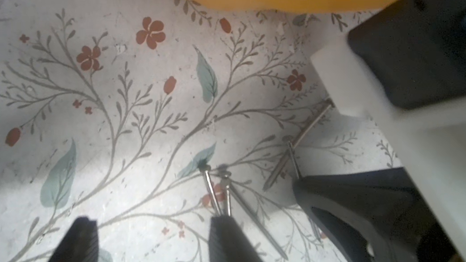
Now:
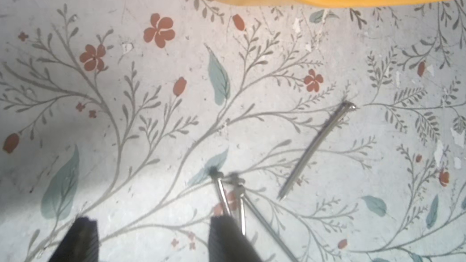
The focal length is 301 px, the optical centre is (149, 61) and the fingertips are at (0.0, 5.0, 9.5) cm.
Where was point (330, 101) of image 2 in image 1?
[312, 99]
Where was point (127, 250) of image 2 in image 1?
[121, 237]
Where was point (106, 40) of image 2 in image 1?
[101, 41]
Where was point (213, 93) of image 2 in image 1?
[201, 91]
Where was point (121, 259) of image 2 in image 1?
[115, 245]
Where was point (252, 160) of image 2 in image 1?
[238, 154]
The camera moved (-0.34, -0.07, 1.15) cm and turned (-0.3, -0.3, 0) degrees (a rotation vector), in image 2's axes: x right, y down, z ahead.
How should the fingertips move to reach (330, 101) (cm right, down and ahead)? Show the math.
In image 1: (312, 99)
Lens distortion: small
With the camera's turn undone = (312, 99) rotated by (0.3, 0.3, 0) degrees = (314, 98)
Shift in x = 314 - 330 = -16 px
Pixels from centre = 314 - 149 = 165 px
Depth = (focal length * move right - pixels from centre * move ahead) / shift = (301 * (-0.34) - 165 * 1.15) / (-16) = (-102.34 - 189.75) / (-16) = -292.09 / (-16) = 18.3 cm
Right of the camera ~ 11.0 cm
Down from the camera ~ 2.2 cm
From the fingertips = (right, down, depth) - fingertips = (11.0, 2.2, 18.3) - (0.0, 5.0, 9.5) = (11.0, -2.8, 8.8) cm
If I closed now, would that point be between the fingertips? no
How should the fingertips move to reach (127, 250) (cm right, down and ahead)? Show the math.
In image 1: (121, 237)
Lens distortion: small
With the camera's turn undone = (121, 237) rotated by (0.3, 0.3, 0) degrees = (123, 235)
Shift in y = 235 - 250 = -15 px
Pixels from centre = 235 - 61 = 174 px
Depth = (focal length * move down - pixels from centre * move ahead) / shift = (301 * (-0.07) - 174 * 1.15) / (-15) = (-21.07 - 200.1) / (-15) = -221.17 / (-15) = 14.7 cm
Right of the camera ~ -1.1 cm
Down from the camera ~ 8.6 cm
From the fingertips = (right, down, depth) - fingertips = (-1.1, 8.6, 14.7) - (0.0, 5.0, 9.5) = (-1.1, 3.6, 5.2) cm
If I closed now, would that point be between the fingertips? no
